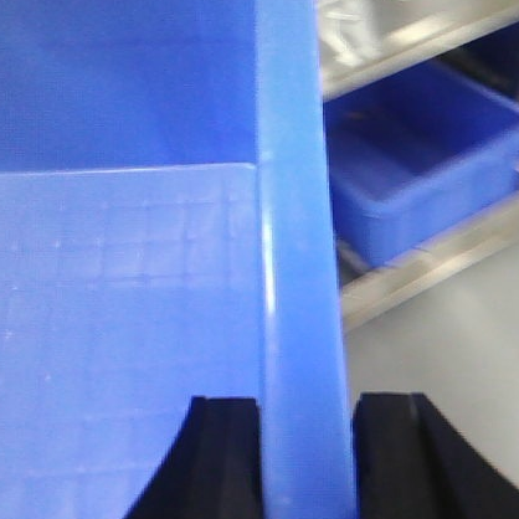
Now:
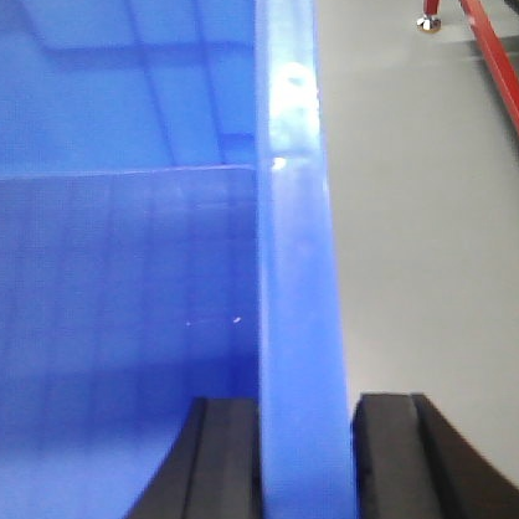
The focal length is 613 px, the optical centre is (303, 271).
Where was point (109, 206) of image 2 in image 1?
[112, 197]
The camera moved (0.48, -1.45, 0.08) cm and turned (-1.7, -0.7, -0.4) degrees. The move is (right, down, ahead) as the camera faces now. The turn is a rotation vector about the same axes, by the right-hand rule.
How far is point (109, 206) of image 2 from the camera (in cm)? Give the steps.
Match in image 1: (112, 197)
Lens distortion: small
Without the rotation = (112, 197) rotated by (1.7, 0.7, 0.4) degrees = (120, 177)
Disparity in y = 177 - 206 = -29 px
Pixels from centre = 177 - 271 = -94 px
Depth = (focal length * move down - pixels from centre * move ahead) / disparity = (613 * (-1.45) - (-94) * 0.08) / (-29) = (-888.85 - (-7.52)) / (-29) = -881.33 / (-29) = 30.4 cm
